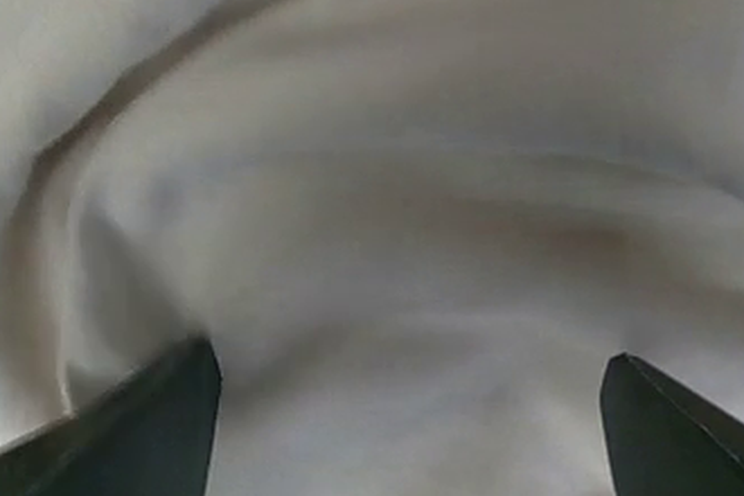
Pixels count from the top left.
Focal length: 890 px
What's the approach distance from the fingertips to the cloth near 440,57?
1.0 in.
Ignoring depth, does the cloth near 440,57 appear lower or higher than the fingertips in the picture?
Higher.
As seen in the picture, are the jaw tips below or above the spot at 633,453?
Above.
